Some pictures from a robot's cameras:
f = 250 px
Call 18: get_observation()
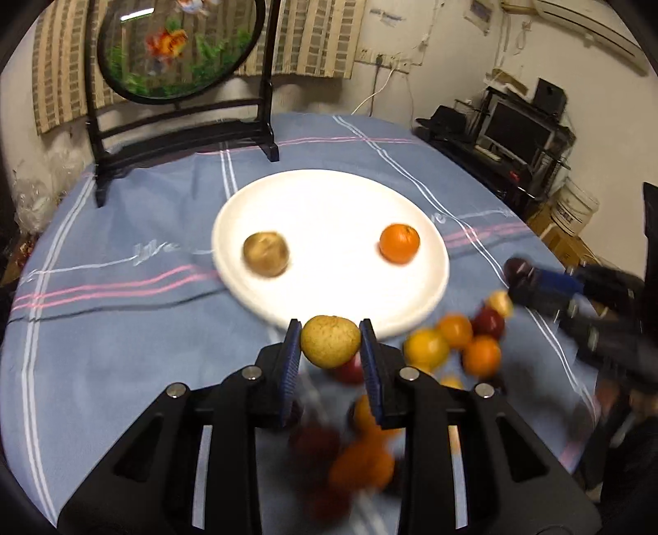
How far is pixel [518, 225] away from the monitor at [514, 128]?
Around 1.199 meters, point to point.
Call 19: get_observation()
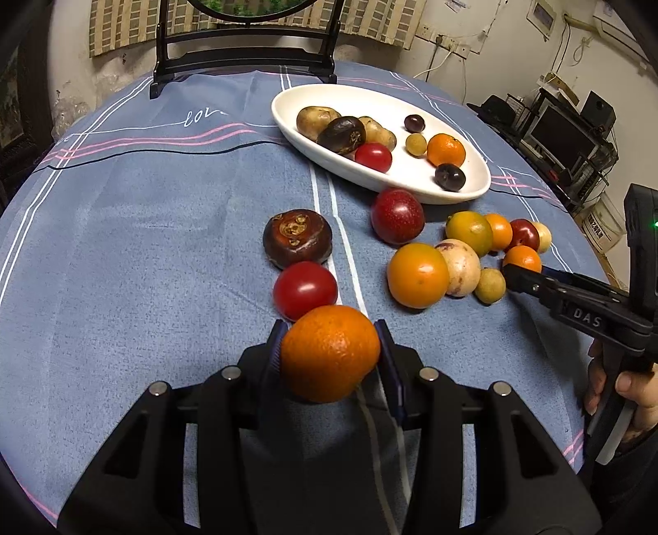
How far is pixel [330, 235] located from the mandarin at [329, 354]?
It comes to 0.081 meters.
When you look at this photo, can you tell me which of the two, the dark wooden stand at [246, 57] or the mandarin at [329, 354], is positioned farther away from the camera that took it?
Probably the dark wooden stand.
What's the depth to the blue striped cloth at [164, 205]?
I'd say 0.157 meters.
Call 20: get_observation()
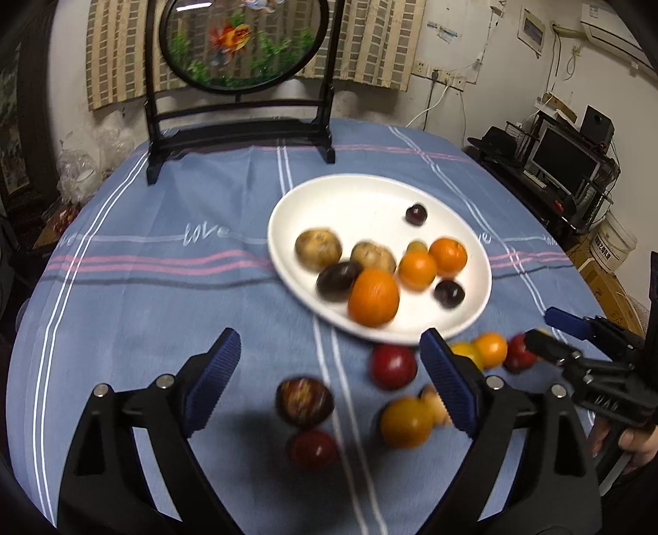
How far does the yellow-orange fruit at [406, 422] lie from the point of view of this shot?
0.139 meters.
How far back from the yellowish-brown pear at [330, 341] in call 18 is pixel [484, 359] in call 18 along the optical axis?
It's 0.077 meters farther away.
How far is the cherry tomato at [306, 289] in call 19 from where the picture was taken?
It's roughly 0.118 meters from the lens.
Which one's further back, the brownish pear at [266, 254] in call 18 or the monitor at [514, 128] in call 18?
the monitor
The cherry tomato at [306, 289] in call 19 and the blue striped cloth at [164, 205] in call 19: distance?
0.131 meters
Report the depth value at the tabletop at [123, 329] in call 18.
I'd estimate 0.173 meters.
